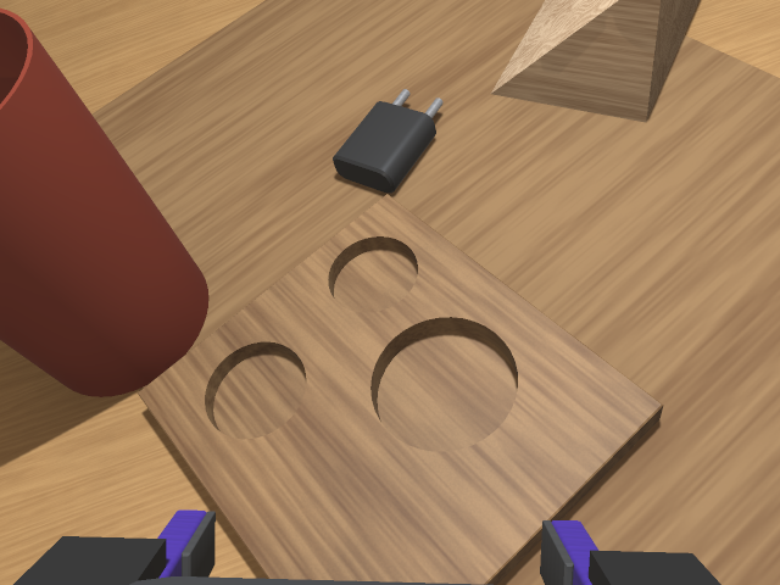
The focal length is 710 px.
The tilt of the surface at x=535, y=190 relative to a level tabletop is 0°.
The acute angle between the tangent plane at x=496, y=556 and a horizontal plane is 0°.
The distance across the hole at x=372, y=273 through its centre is 38 millimetres.
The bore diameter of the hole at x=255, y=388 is 41 millimetres.
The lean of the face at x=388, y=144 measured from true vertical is 90°.
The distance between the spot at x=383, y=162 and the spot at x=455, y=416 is 122 millimetres.
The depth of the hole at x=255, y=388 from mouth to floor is 8 millimetres.
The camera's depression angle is 55°.
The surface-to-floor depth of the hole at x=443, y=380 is 11 millimetres.
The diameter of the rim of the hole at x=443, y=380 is 54 millimetres.
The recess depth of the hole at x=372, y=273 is 9 millimetres.
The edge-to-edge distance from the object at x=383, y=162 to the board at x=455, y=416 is 8 millimetres.
